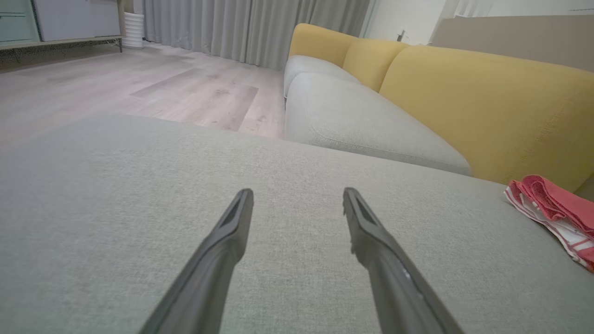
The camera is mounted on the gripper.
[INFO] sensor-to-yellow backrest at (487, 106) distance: 0.75 m.
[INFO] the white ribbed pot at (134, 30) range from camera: 2.50 m.
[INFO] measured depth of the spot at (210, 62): 2.83 m.
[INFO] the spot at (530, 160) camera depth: 0.62 m.
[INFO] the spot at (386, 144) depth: 0.65 m.
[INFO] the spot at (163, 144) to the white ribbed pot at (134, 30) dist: 3.18 m.
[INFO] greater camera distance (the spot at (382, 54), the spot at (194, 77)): The spot at (194, 77).
